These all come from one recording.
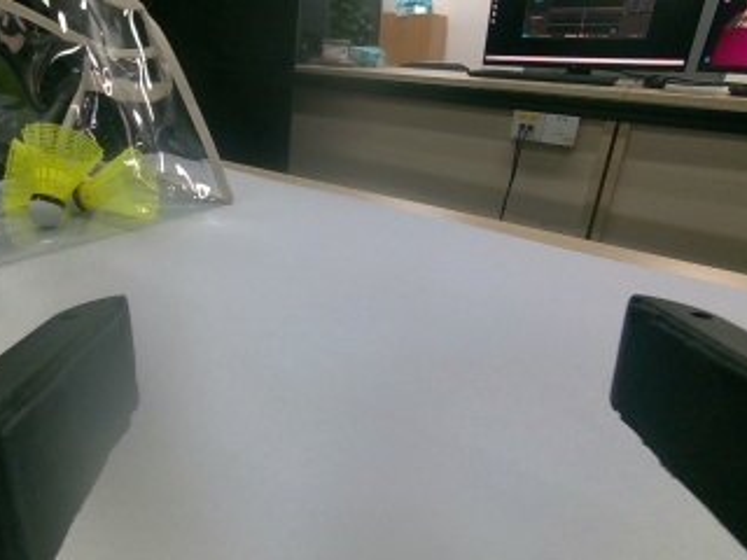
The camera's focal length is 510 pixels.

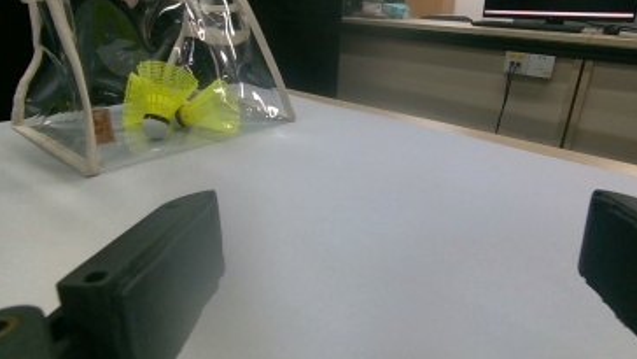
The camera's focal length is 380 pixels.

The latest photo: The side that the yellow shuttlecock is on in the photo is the left.
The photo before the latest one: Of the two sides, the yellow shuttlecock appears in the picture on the left.
